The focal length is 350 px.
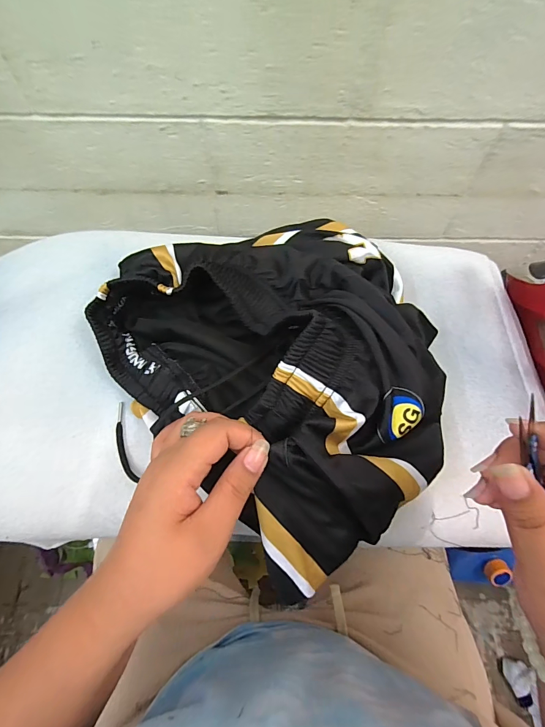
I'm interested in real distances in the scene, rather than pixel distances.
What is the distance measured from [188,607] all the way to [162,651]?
5.2 cm

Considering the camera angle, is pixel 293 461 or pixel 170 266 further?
pixel 170 266

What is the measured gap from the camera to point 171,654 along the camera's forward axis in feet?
1.275

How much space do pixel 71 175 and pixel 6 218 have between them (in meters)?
0.169

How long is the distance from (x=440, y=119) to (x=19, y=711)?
2.259 ft

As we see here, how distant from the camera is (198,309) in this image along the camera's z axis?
1.166ft

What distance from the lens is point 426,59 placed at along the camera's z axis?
41.3 centimetres

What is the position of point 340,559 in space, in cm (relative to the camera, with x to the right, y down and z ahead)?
(5.2, 14.8, 26.8)

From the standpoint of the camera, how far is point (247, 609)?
0.431 meters

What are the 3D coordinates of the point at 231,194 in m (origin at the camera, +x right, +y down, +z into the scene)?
(-0.065, -0.271, 0.569)

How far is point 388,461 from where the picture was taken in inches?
9.92

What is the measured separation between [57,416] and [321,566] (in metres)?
0.259

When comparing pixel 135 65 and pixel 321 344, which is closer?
pixel 321 344

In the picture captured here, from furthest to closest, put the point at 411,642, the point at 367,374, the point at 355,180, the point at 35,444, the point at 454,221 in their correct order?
the point at 454,221, the point at 355,180, the point at 411,642, the point at 35,444, the point at 367,374

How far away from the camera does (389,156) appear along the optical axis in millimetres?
515

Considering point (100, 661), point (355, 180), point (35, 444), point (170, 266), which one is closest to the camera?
point (100, 661)

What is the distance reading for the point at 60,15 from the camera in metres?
0.374

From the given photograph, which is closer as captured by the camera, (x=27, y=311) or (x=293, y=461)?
(x=293, y=461)

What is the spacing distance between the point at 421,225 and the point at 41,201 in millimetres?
646

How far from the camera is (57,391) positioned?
1.078ft

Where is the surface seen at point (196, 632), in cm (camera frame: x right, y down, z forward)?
(-8.7, 31.0, 40.8)

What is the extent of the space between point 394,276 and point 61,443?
361 mm

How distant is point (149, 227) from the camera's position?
0.623 metres
